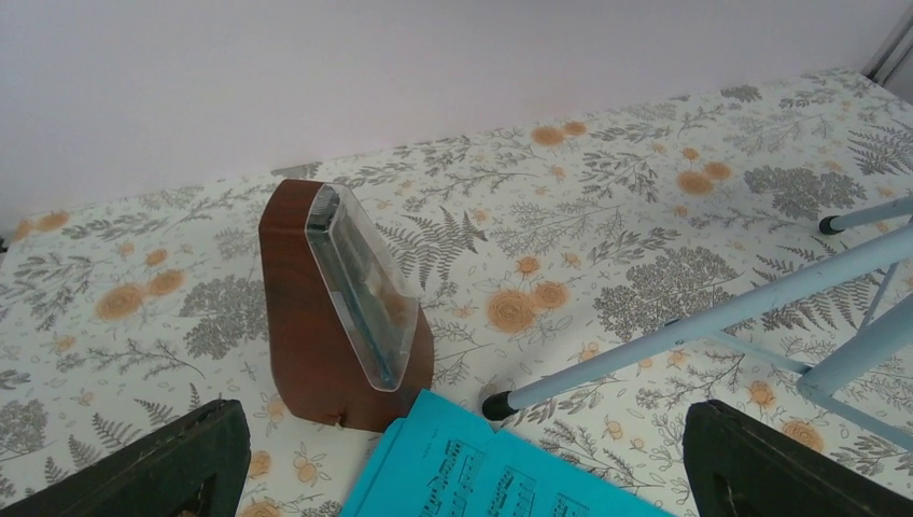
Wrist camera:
Along the tool's pointing axis, how far past the tip is the metronome?
A. 0.070 m
B. 0.156 m
C. 0.105 m
D. 0.047 m
Answer:
B.
Sideways distance, fingertips to the metronome?
A. right by 0.067 m
B. left by 0.067 m
Answer:
B.
